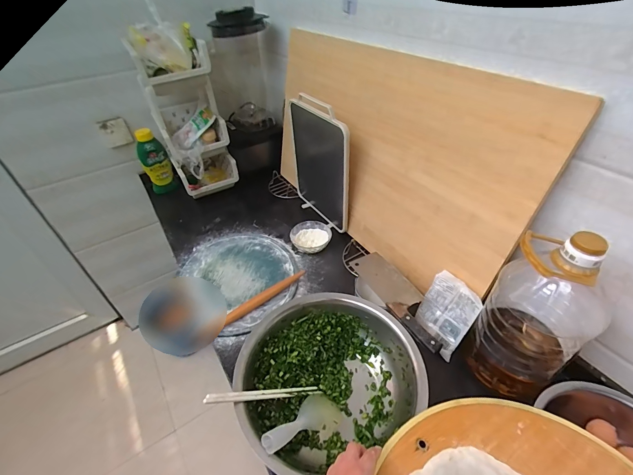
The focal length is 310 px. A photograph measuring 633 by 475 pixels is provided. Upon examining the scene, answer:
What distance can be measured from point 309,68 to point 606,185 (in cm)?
78.8

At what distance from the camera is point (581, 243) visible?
44.1cm

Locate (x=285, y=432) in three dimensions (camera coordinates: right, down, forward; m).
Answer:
(-0.050, 0.318, 0.510)

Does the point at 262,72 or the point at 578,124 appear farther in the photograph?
the point at 262,72

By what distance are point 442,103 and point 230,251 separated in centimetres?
69.6

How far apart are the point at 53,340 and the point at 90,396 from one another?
0.345m

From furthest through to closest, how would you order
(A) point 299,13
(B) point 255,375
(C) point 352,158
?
(A) point 299,13, (C) point 352,158, (B) point 255,375

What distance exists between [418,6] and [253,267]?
73.4cm

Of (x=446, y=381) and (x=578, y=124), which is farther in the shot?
(x=446, y=381)

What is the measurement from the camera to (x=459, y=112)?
2.019 ft

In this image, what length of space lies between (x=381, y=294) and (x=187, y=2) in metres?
1.154

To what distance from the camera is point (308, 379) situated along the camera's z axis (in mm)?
643

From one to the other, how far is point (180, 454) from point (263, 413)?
3.137ft

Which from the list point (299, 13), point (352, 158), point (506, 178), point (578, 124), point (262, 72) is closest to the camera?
point (578, 124)

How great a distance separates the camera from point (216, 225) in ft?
3.577

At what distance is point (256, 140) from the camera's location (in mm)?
1234

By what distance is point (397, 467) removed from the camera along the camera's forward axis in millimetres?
458

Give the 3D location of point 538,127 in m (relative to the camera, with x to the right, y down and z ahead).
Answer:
(0.361, -0.178, 0.507)

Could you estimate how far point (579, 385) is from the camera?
54.9 cm

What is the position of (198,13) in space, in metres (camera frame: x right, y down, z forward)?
(-0.419, -0.798, 1.112)

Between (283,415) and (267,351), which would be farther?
(267,351)

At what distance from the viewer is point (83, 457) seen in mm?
1215

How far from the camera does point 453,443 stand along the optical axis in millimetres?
478
